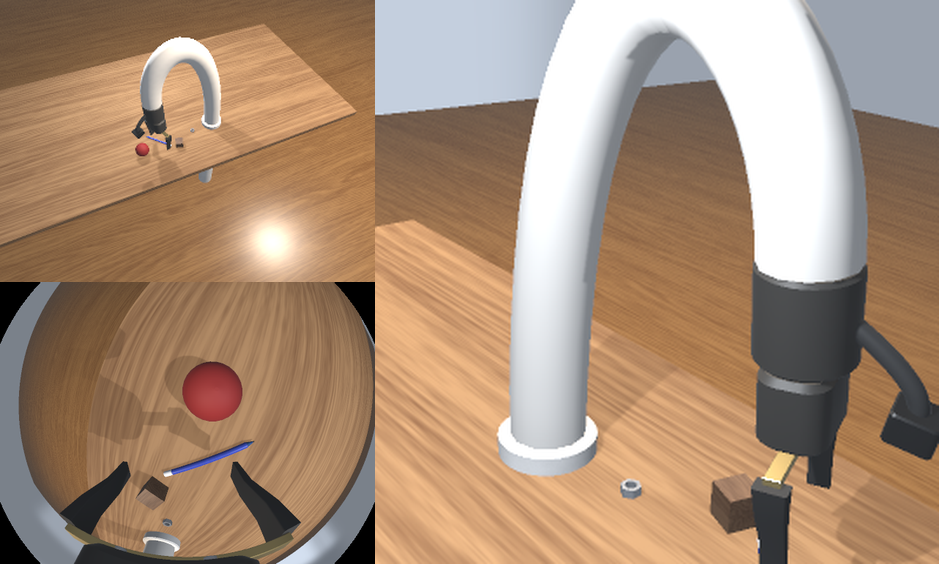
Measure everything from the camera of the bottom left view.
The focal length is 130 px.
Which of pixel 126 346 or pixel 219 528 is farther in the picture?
pixel 219 528

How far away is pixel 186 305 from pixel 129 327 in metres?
0.09

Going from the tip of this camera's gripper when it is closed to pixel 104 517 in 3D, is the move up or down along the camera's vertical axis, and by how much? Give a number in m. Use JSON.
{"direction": "down", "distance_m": 0.206}

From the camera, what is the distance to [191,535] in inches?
7.80

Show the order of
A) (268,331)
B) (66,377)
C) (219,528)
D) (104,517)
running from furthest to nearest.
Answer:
(66,377) → (104,517) → (219,528) → (268,331)

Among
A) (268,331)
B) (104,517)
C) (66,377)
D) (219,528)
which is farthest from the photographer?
(66,377)

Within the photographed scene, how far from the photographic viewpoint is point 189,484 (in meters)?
0.17

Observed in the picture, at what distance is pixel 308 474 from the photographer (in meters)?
0.15

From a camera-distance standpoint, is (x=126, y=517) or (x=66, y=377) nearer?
(x=126, y=517)

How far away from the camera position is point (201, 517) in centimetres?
18.3

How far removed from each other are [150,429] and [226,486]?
0.14 m

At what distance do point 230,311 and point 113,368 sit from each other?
0.18 m

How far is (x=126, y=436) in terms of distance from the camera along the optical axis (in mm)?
163

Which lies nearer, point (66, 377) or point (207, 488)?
point (207, 488)

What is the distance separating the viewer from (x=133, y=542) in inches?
9.26

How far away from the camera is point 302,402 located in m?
0.13

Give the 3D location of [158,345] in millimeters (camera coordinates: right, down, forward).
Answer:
(-37, -98, 137)

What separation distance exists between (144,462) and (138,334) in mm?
180

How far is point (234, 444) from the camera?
0.15m

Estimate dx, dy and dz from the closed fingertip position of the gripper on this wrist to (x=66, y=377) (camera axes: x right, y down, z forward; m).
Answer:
(-1.246, -0.513, 0.703)

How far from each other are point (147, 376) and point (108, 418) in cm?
8.5

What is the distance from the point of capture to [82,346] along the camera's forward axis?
0.75 m

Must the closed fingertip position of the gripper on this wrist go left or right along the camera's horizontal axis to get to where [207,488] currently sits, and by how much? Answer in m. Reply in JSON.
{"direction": "right", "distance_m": 0.037}

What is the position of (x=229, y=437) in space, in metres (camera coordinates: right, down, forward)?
(0.053, 0.018, 0.152)

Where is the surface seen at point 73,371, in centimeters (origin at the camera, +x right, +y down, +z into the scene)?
(-110.6, -50.1, 79.9)

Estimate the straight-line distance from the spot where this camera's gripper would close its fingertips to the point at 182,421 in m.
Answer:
0.06

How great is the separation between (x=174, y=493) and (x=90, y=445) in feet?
0.54
